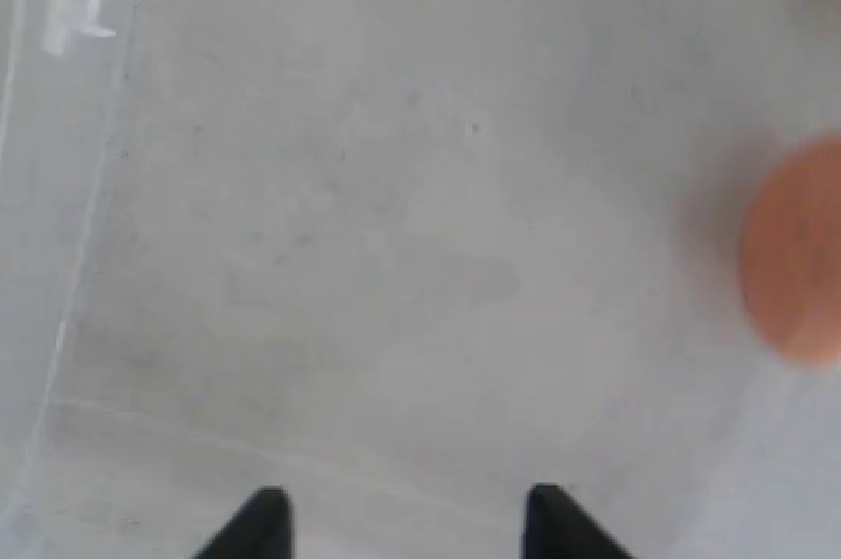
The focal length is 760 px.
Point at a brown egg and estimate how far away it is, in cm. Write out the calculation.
Position in the image: (823, 254)
Endpoints: (823, 139), (823, 363)
Size in the image = 363 - 139 = 224 px
True size ≈ 5.9 cm
Depth = focal length · true size / size in the image = 760 · 5.9 / 224 = 20.0 cm
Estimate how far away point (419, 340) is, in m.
0.242
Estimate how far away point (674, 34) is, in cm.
22.4
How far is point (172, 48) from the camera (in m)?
0.224
